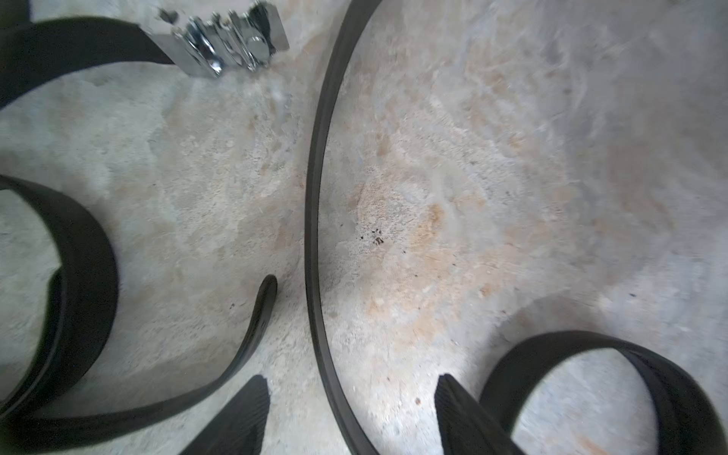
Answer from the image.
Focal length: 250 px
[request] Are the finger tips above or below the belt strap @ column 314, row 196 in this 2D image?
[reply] Below.
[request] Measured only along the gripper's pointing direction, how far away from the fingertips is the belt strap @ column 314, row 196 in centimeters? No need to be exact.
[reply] 10 cm.
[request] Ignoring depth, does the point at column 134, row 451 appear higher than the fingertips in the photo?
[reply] No.
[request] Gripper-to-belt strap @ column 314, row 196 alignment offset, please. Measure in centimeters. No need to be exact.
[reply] Left 3 cm and up 3 cm.
